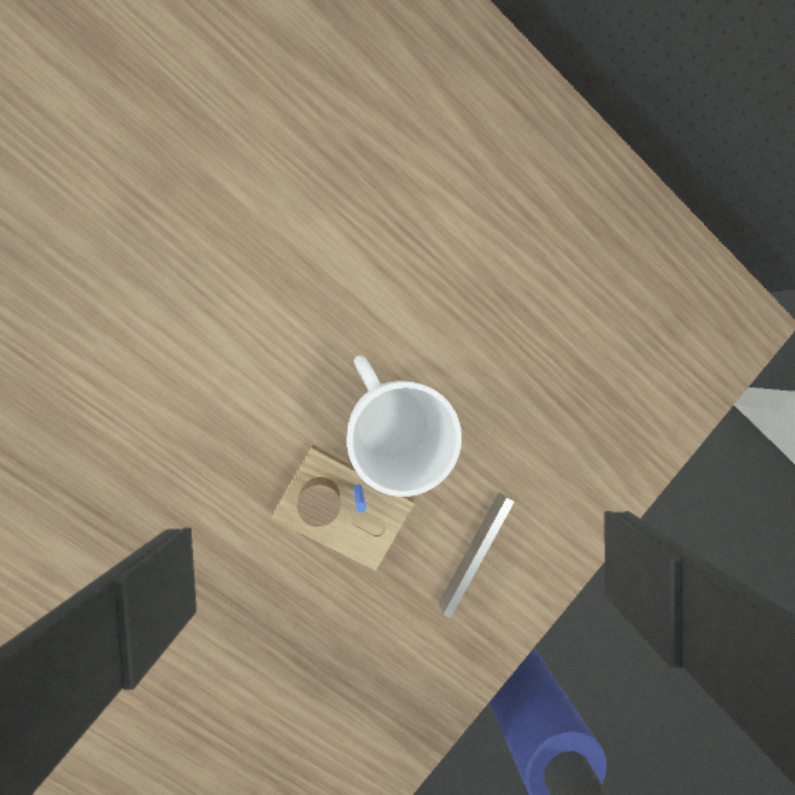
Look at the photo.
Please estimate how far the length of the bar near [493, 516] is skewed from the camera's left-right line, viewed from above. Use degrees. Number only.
62
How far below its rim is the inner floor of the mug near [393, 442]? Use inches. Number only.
3.3
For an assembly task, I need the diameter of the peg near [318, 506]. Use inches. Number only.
1.5
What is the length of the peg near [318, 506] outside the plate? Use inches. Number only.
1.1
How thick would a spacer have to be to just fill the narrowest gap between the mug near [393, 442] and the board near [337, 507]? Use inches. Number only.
0.6
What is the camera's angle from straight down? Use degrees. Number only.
9
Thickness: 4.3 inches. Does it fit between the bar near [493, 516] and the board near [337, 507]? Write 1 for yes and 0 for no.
0
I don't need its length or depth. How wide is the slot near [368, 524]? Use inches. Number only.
0.6
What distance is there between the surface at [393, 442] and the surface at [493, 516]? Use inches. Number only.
4.8
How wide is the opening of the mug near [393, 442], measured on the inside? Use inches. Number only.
3.2
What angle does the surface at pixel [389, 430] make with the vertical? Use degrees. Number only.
90
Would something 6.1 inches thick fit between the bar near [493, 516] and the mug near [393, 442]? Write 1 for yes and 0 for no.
0
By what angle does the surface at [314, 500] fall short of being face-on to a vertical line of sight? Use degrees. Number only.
0
